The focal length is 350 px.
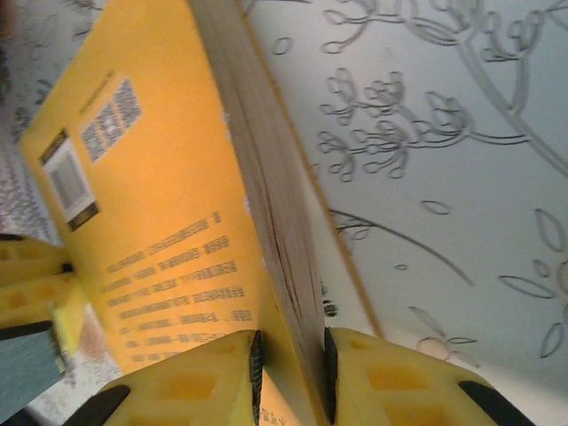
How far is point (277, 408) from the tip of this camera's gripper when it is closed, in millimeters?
31

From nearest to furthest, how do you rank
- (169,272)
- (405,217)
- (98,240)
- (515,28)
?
(515,28) → (405,217) → (169,272) → (98,240)

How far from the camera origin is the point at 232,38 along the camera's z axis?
0.100 m

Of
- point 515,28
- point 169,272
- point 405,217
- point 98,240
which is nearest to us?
point 515,28

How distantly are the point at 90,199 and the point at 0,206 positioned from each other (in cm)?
14.9

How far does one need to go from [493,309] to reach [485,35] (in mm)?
64

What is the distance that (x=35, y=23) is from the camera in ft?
0.529

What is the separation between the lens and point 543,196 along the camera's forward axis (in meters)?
0.075

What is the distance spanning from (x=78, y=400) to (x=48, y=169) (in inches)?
7.42

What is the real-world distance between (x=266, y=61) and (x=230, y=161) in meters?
0.033

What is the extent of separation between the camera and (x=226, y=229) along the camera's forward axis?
0.103 m

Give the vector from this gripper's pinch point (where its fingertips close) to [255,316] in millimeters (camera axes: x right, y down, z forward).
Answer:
(-11, -4, 13)

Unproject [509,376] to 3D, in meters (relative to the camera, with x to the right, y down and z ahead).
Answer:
(0.057, 0.042, 0.088)

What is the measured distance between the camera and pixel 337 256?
0.349ft

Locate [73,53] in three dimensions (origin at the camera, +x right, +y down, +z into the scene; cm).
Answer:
(-9.4, -7.0, 15.2)

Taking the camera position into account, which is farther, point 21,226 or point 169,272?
point 21,226

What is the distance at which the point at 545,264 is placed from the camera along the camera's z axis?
78mm

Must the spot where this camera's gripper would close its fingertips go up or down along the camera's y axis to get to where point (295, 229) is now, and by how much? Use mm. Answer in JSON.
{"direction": "up", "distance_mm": 31}

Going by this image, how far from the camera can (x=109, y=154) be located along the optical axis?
130 mm

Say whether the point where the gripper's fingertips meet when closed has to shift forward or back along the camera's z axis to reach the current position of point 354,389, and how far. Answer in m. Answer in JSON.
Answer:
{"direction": "back", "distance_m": 0.032}

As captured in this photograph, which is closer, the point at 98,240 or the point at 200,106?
the point at 200,106

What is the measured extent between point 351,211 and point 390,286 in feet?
0.079

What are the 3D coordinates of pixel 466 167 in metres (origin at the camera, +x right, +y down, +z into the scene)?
(0.043, -0.011, 0.082)

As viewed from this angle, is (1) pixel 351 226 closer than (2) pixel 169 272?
Yes

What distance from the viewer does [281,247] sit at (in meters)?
0.097

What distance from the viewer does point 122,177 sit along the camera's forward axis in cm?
12.9

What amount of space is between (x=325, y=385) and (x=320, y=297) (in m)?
0.025
